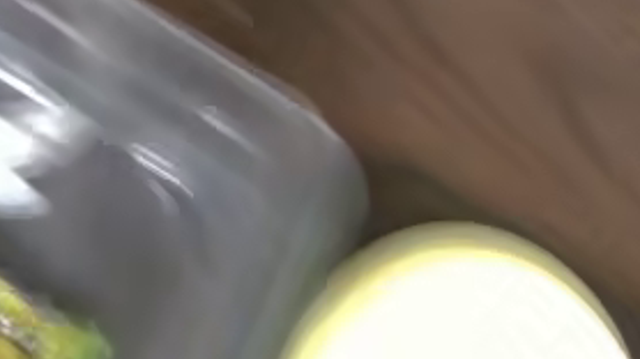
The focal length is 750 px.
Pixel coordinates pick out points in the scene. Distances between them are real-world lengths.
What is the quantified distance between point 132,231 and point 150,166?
28 millimetres

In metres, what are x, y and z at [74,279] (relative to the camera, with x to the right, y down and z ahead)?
(-0.094, 0.038, 0.275)

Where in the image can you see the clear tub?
[203, 155]

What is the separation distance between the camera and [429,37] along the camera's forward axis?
14.69 inches

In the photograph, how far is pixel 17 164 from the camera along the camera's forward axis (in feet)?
0.892

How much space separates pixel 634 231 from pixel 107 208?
0.267 metres

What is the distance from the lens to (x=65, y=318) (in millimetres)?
267

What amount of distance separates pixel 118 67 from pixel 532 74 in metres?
0.210

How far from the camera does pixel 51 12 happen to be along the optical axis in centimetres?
29.2

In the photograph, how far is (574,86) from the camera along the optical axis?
1.335 ft

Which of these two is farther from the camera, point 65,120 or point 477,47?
point 477,47

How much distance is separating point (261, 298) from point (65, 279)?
0.267ft

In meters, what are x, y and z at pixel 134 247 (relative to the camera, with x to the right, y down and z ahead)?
(-0.074, 0.027, 0.289)

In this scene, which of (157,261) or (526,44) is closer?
(157,261)

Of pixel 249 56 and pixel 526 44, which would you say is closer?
pixel 249 56

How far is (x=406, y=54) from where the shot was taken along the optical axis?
14.39 inches

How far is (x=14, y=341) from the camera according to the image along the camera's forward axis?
0.831 ft

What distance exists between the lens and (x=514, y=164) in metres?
0.380
